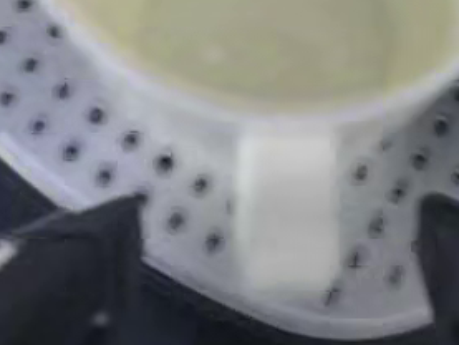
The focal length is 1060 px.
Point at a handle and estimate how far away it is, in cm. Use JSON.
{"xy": [285, 224], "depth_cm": 14.9}
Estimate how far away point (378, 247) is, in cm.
22.4
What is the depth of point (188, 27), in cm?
21.3
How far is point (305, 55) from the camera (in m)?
0.212
